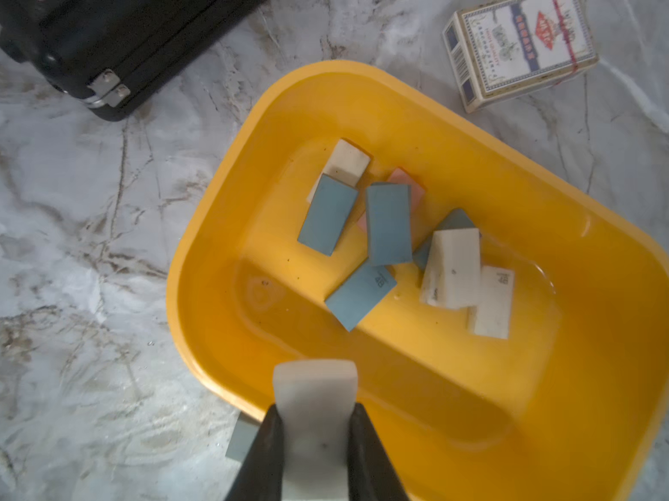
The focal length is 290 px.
Suppose a robot must pull the yellow box @ (521, 423), not push it, so it ends up further off-centre in the image. Which side of the yellow box @ (521, 423) should the gripper hold, right or left?
[1] left
[2] right
[2] right

If you stood in front of the camera, facing it, which way, right or left, would you turn your head to look straight at the white eraser @ (489, 316)?
[1] left
[2] right
[1] left

From the camera's view, which side of the white eraser @ (489, 316) should you push, left or right, to slide it toward the blue eraser @ (335, 197)?
[1] right
[2] left
[1] right

Starting at the middle of the photo, does the path to the yellow box @ (521, 423) head towards or away from the right border?
[1] towards
[2] away from
[1] towards

With y growing downward, would a filter keeping objects whose y is smaller than the y of the blue eraser @ (335, 197) keep the white eraser @ (489, 316)?
[1] yes
[2] no
[2] no

